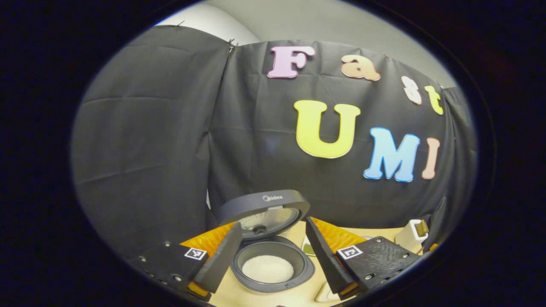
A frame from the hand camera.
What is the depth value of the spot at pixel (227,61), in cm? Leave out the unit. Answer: 65.7
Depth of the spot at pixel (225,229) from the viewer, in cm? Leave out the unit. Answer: 11.2
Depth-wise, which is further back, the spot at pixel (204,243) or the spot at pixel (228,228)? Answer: spot at pixel (228,228)
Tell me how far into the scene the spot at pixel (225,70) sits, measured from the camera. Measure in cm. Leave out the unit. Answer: 66.8
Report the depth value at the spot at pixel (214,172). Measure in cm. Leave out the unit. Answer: 76.7
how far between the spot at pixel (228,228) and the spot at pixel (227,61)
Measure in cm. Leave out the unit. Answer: 100.8
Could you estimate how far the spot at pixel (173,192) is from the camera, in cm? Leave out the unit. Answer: 51.6
